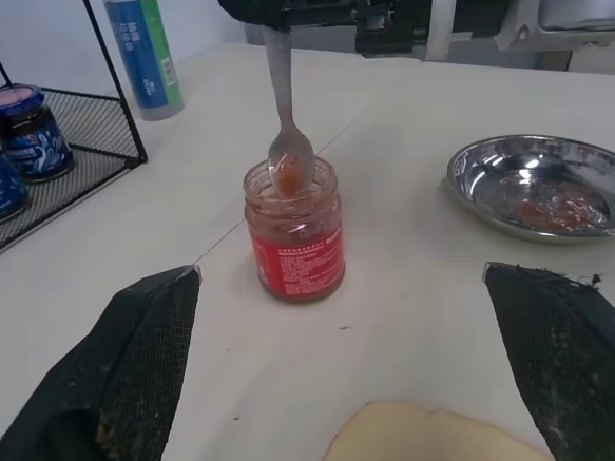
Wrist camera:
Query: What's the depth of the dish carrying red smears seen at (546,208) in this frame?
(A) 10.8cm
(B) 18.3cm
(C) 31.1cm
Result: (C) 31.1cm
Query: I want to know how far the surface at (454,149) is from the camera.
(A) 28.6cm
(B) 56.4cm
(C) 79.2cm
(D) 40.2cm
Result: (D) 40.2cm
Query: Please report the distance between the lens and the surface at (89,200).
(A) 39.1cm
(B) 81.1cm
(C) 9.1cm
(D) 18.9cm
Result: (A) 39.1cm
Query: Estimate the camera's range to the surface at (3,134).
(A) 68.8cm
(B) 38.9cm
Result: (B) 38.9cm
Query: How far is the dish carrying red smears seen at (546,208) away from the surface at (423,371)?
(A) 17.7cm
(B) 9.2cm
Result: (A) 17.7cm
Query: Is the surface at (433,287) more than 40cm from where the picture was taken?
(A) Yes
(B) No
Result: (B) No
